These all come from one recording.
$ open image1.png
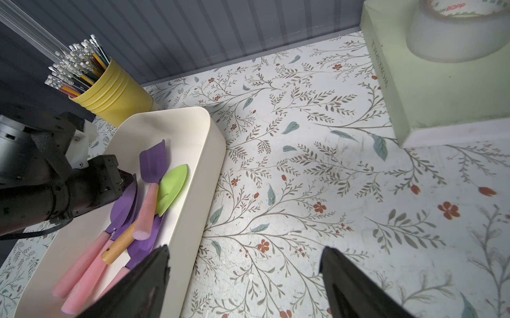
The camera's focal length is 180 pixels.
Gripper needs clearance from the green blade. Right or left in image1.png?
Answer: Right
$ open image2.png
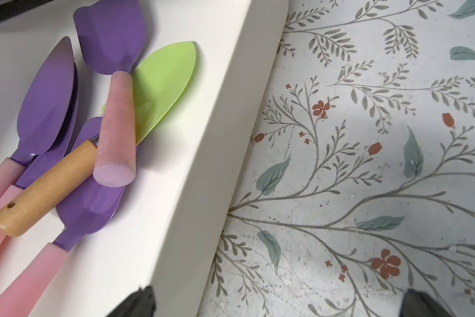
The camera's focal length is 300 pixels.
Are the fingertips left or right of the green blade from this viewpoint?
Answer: Right
